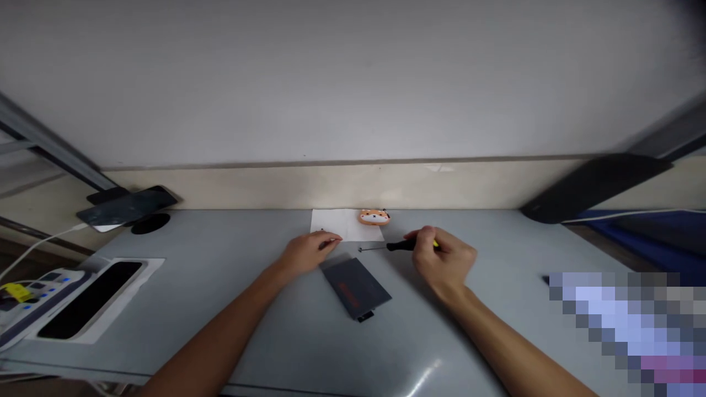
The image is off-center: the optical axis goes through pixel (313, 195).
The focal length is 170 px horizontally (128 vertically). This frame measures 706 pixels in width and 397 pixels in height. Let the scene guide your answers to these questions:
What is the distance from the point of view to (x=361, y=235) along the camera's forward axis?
0.394 metres

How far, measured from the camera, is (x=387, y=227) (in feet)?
1.358

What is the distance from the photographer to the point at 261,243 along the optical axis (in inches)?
16.21

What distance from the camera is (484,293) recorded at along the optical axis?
401mm

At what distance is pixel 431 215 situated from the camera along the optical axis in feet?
1.439

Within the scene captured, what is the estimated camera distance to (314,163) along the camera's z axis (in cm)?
37.8

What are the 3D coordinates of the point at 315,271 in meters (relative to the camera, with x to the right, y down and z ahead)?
(0.003, 0.194, 0.332)

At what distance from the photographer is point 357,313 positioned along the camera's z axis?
0.864 feet

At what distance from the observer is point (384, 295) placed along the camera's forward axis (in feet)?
0.898

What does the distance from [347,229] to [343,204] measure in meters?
0.085

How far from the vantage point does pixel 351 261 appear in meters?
0.337

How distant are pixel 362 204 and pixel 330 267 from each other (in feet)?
0.684

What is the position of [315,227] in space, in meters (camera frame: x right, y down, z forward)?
(0.004, 0.106, 0.429)

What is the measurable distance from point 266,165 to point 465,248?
1.300ft

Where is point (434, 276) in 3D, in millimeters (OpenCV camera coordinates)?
(170, 151, 242)

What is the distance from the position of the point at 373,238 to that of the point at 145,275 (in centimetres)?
49.1
